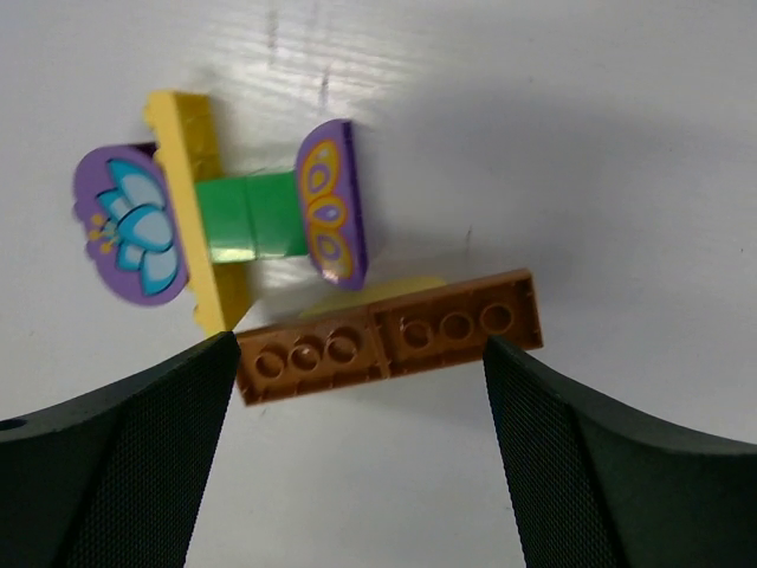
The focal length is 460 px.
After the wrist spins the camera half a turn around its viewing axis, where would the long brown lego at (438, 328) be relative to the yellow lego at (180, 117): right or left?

left

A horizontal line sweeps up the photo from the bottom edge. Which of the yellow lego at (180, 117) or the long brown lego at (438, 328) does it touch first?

the long brown lego

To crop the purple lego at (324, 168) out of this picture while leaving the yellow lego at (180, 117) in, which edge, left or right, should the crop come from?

right

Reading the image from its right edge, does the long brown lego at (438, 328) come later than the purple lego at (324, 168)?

no

